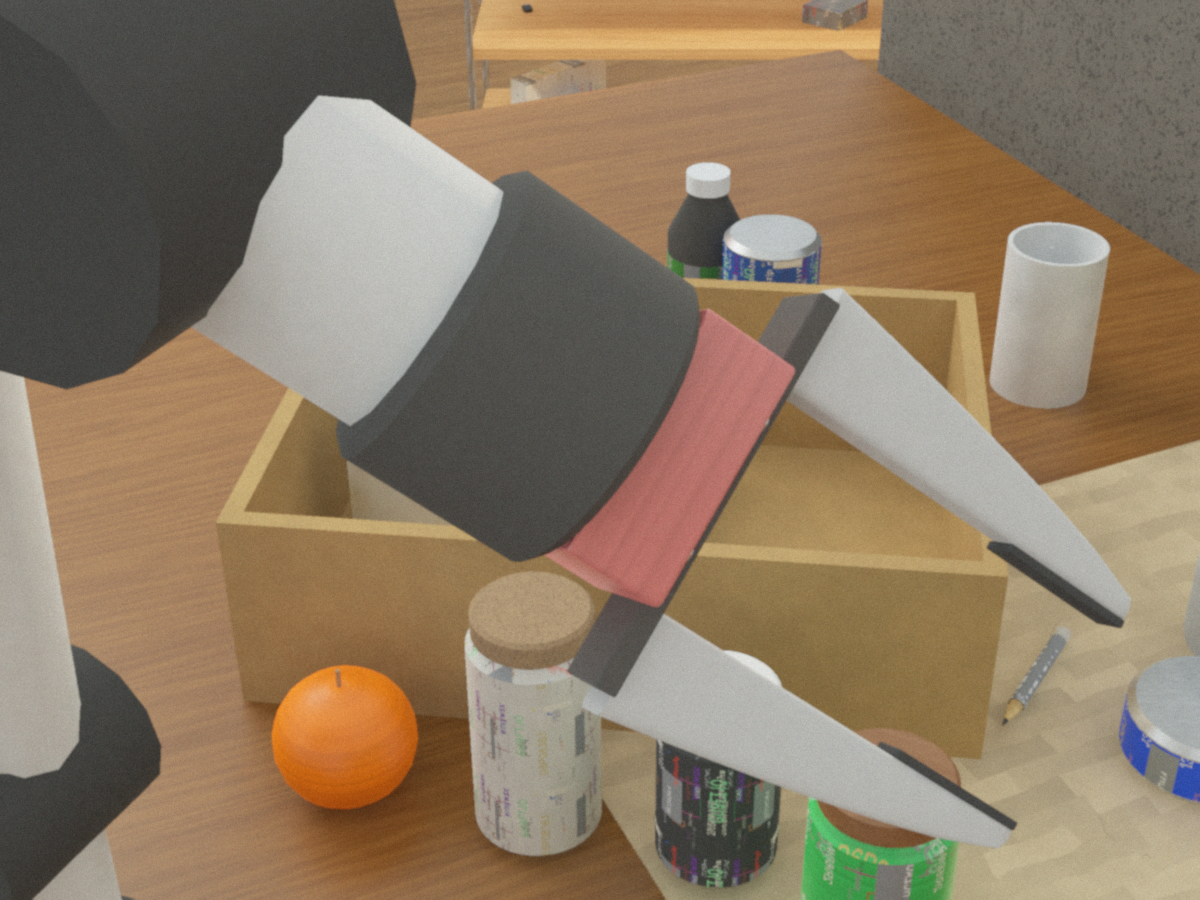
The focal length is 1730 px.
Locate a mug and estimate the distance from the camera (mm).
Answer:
(1048, 314), 1167 mm

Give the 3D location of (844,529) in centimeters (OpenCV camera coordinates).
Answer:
(15.3, 5.0, 107.9)

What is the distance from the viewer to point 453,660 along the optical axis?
91.7cm

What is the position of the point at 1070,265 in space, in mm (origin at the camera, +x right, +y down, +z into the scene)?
(312, -122, 1146)

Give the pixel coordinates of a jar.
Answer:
[532, 714]

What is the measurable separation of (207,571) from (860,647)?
412 mm

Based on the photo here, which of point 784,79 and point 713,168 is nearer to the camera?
point 713,168

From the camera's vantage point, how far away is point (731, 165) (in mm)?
1562

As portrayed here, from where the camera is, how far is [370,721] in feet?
2.78

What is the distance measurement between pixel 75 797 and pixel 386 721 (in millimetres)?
213

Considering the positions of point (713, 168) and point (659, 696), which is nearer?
point (659, 696)

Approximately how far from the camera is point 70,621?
101.3 cm

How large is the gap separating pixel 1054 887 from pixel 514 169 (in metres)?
0.91

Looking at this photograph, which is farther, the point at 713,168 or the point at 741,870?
the point at 713,168

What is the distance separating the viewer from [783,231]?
1167mm

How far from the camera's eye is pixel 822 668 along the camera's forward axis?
34.98 inches

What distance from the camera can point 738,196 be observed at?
4.941 ft

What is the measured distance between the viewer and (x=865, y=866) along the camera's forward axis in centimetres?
70.4

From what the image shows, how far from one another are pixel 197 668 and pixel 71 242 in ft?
2.25
